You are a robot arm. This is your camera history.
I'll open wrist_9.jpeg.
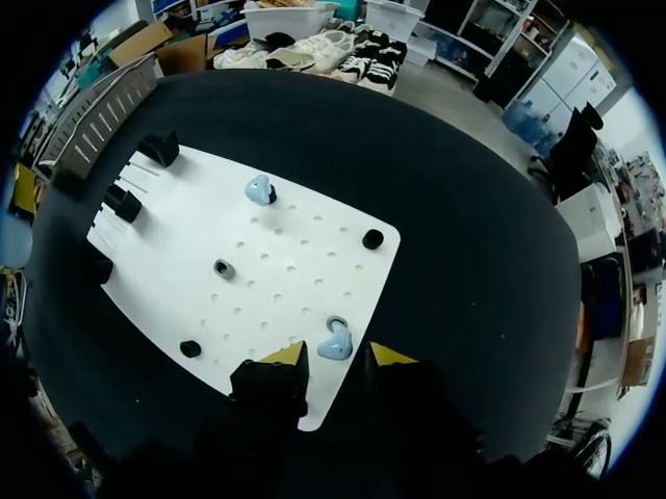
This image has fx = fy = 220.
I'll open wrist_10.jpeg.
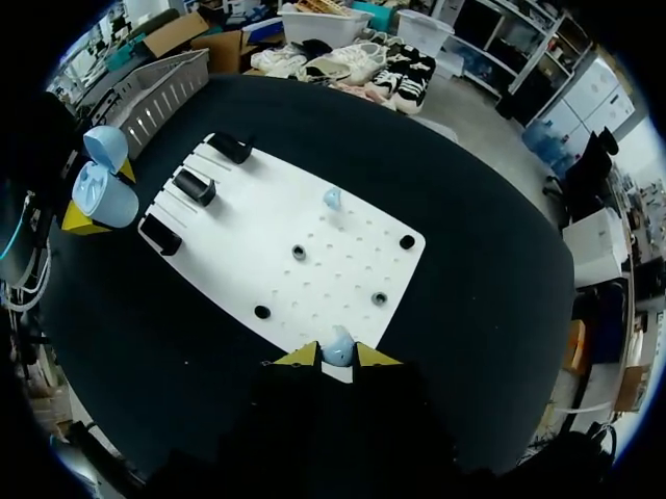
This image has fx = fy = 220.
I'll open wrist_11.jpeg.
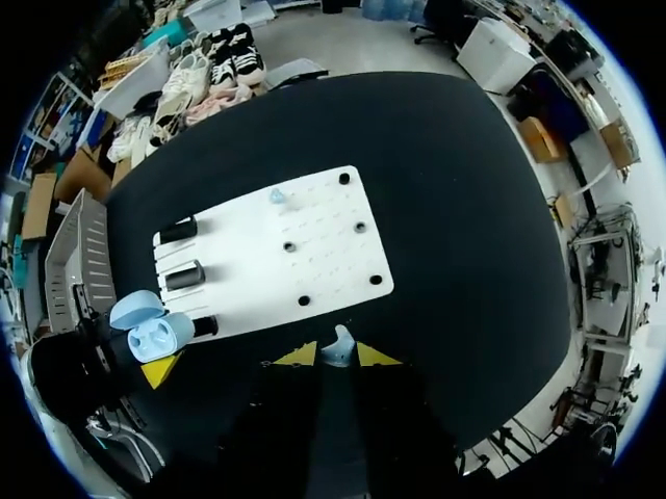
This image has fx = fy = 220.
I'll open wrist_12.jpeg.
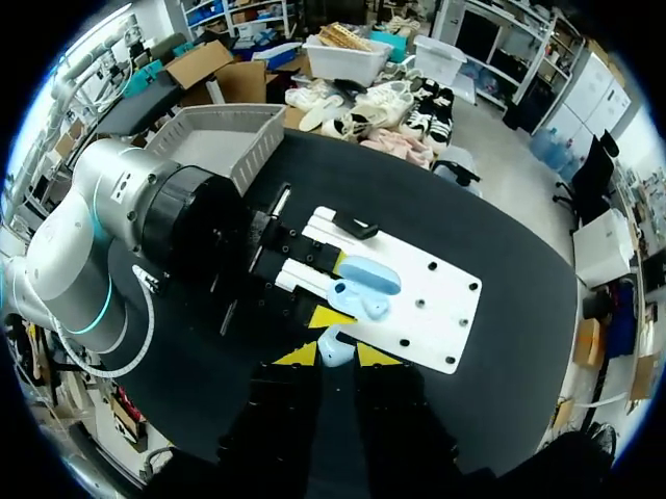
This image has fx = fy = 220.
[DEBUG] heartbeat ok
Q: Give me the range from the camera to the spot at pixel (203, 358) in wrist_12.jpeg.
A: 274 millimeters.
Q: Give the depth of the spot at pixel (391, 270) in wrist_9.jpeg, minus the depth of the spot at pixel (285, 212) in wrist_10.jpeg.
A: -46 millimeters.
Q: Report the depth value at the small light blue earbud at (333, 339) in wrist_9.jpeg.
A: 105 millimeters.
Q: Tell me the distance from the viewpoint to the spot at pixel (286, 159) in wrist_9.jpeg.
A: 169 millimeters.
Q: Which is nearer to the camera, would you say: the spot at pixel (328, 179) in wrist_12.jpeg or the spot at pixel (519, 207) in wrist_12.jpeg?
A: The spot at pixel (328, 179) in wrist_12.jpeg.
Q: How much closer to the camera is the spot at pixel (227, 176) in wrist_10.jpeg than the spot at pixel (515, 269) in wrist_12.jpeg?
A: 115 millimeters.
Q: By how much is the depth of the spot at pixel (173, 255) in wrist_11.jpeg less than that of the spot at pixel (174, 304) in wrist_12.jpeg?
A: 64 millimeters.
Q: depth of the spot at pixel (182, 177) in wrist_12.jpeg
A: 93 millimeters.
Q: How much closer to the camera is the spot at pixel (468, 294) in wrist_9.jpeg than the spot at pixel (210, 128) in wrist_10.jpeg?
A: 73 millimeters.
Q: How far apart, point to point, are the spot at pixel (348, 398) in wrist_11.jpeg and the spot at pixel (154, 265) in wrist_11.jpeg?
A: 327 millimeters.
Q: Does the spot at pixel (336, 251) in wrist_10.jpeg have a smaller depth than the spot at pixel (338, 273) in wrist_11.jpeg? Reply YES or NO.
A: YES.
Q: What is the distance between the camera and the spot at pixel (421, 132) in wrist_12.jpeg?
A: 698 millimeters.
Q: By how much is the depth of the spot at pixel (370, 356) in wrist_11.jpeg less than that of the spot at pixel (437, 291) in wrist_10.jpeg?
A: 112 millimeters.
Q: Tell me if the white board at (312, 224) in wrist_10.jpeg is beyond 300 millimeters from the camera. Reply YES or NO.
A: NO.
